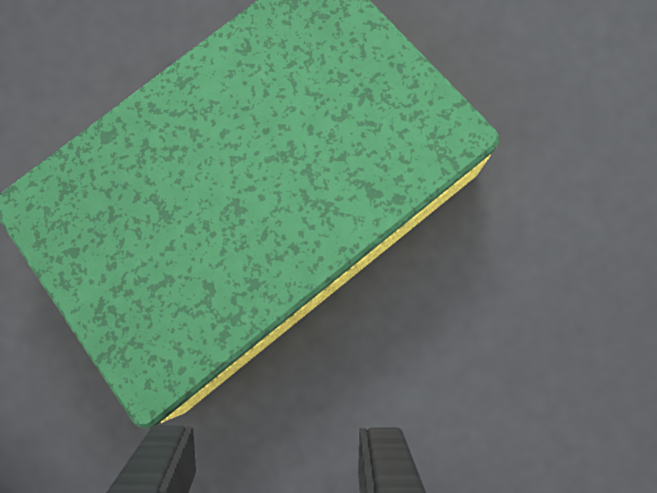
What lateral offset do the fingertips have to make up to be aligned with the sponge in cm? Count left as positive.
1.0
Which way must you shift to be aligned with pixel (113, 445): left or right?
left
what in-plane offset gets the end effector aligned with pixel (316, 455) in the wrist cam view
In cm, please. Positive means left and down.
(-0.9, 1.4)
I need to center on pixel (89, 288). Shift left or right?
left
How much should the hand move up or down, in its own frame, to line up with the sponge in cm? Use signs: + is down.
-5.6
